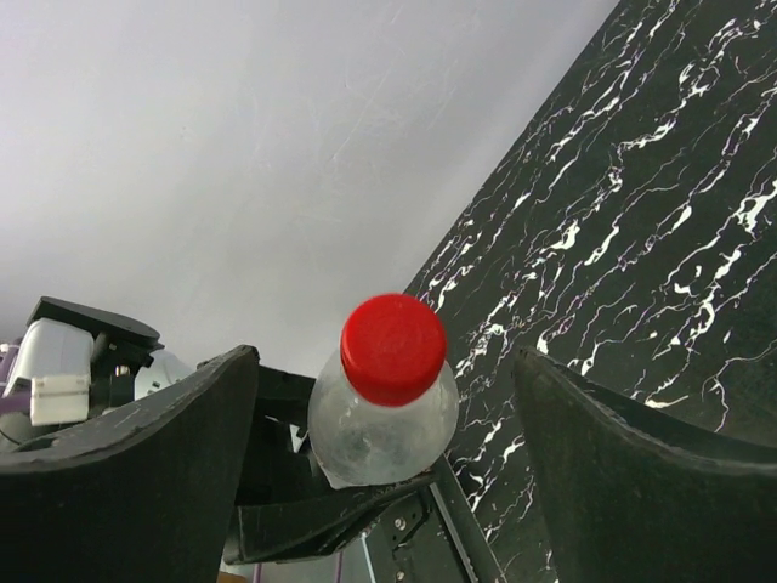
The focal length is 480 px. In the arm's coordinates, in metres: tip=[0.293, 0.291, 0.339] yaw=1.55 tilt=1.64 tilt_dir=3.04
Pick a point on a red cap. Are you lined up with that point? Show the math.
Red cap: pixel (392, 340)
Where the gripper would land, going straight down: (387, 358)
Offset right in the picture ≈ 0.008 m
Offset up in the picture ≈ -0.002 m
Picture right, in the arm's axes = (cos(yaw), sin(yaw)) = (cos(1.55), sin(1.55)) = (0.021, 1.000)
Picture up, in the arm's axes = (-sin(yaw), cos(yaw)) = (-1.000, 0.021)
Move = offset right · picture right + offset up · picture up = 0.008 · (0.021, 1.000) + (-0.002) · (-1.000, 0.021) = (0.002, 0.008) m
Target = tip + move = (0.293, 0.291) + (0.002, 0.008) = (0.295, 0.299) m
Length of the move = √(0.002² + 0.008²) = 0.008 m
Lined up (within 0.02 m)? 0.008 < 0.02, so yes
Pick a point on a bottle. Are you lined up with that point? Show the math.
Bottle: pixel (357, 437)
Where the gripper would land, going straight down: (387, 358)
Offset right in the picture ≈ -0.045 m
Offset up in the picture ≈ 0.000 m
Picture right, in the arm's axes = (cos(yaw), sin(yaw)) = (cos(1.55), sin(1.55)) = (0.021, 1.000)
Picture up, in the arm's axes = (-sin(yaw), cos(yaw)) = (-1.000, 0.021)
Move = offset right · picture right + offset up · picture up = -0.045 · (0.021, 1.000) + 0.000 · (-1.000, 0.021) = (-0.001, -0.045) m
Target = tip + move = (0.293, 0.291) + (-0.001, -0.045) = (0.292, 0.246) m
Length of the move = √((-0.001)² + (-0.045)²) = 0.045 m
Lined up (within 0.02 m)? 0.045 ≥ 0.02, so no
